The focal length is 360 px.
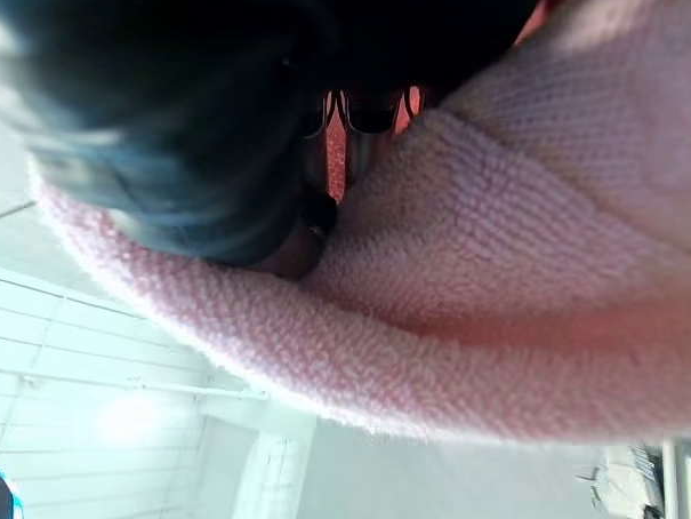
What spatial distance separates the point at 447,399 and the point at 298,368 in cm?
3.5

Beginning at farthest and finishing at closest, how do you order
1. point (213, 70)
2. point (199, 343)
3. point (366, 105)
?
point (366, 105) → point (199, 343) → point (213, 70)

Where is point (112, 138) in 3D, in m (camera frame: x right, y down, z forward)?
(-0.038, -0.019, 0.059)

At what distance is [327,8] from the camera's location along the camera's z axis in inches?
2.85

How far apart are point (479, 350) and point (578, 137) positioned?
5.4cm

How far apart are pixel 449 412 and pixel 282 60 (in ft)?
0.257

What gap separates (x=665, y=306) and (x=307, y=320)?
85mm

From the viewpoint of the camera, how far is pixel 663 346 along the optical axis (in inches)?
3.32

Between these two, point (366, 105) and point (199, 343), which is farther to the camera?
point (366, 105)

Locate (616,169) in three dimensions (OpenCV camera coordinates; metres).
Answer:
(0.060, -0.020, 0.084)

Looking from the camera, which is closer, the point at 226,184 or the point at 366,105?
the point at 226,184

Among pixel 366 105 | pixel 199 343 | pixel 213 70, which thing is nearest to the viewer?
pixel 213 70

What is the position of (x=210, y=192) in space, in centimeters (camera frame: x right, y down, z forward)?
(-2.5, -1.3, 6.8)

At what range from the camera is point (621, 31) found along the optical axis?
7.8 centimetres

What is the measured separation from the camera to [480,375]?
0.085m

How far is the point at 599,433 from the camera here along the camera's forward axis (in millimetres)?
78

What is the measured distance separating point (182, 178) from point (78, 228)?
3.6 centimetres

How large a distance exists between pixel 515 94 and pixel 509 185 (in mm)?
21

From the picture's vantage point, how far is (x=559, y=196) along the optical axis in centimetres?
8.6

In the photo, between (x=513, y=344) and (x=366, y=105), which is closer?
(x=513, y=344)

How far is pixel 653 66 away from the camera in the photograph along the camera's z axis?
0.252 feet

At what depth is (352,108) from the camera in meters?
0.112

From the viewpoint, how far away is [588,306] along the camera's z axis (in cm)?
9.0
